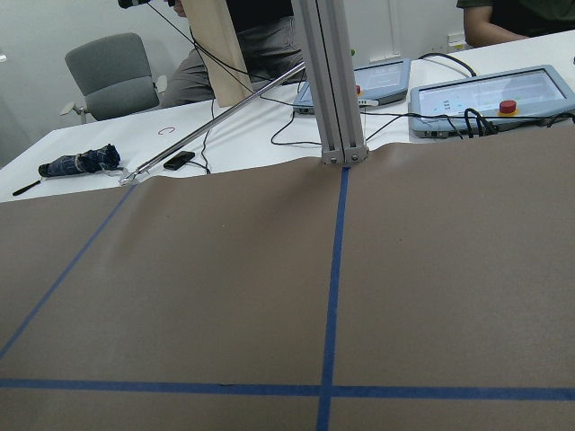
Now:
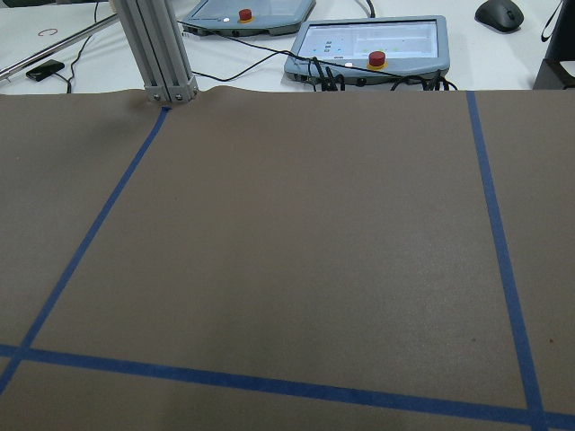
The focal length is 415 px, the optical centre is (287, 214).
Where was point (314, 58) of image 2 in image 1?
[443, 115]
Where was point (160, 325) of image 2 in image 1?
[458, 351]
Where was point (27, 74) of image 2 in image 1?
[164, 165]
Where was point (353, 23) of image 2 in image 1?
[461, 83]
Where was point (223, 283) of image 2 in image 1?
[500, 307]
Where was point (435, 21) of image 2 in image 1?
[543, 70]
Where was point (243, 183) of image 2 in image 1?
[462, 220]
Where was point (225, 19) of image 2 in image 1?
hidden
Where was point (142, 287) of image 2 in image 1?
[417, 320]
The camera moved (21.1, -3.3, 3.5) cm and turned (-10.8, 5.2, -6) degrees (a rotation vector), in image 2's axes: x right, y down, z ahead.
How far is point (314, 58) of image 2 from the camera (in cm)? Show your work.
In image 1: (443, 115)
Lens distortion: small
With the camera's turn undone = (443, 115) rotated by (10.8, -5.2, 6) degrees = (423, 48)
Shift in x = 423 − 314 = 109 px
Pixels from centre = 423 − 287 = 136 px
Depth = (focal length × move right − pixels from centre × move ahead) ÷ shift = (415 × 21.1 − 136 × 3.5) ÷ 109 = (8756.5 − 476) ÷ 109 = 8280.5 ÷ 109 = 76.0 cm
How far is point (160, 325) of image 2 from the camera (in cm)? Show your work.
In image 1: (458, 351)
Lens distortion: small
With the camera's turn undone = (458, 351) rotated by (10.8, -5.2, 6) degrees = (399, 279)
Shift in x = 399 − 160 = 239 px
Pixels from centre = 399 − 287 = 112 px
Depth = (focal length × move right − pixels from centre × move ahead) ÷ shift = (415 × 21.1 − 112 × 3.5) ÷ 239 = (8756.5 − 392) ÷ 239 = 8364.5 ÷ 239 = 35.0 cm
